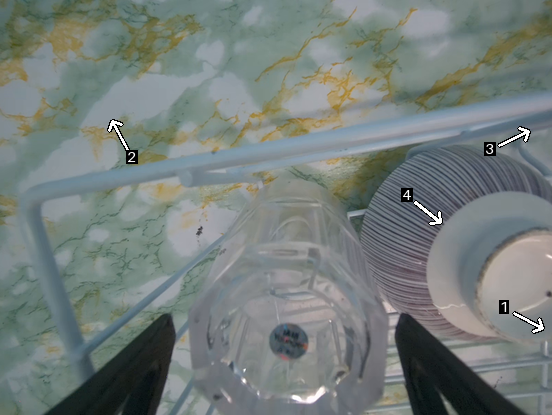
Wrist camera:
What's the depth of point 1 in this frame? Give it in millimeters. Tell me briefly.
Seen from the camera, point 1 lies at a depth of 102 millimetres.
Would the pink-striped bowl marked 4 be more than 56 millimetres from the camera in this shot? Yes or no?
Yes
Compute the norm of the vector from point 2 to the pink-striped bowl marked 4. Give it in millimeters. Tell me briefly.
The segment joining point 2 and the pink-striped bowl marked 4 has a length of 226 millimetres.
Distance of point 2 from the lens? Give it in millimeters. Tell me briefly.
Point 2 lies at roughly 177 millimetres from the camera.
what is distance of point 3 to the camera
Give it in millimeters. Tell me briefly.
The distance between the lens and point 3 is 156 millimetres.
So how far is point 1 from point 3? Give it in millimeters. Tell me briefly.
From point 1 to point 3 it is 130 millimetres.
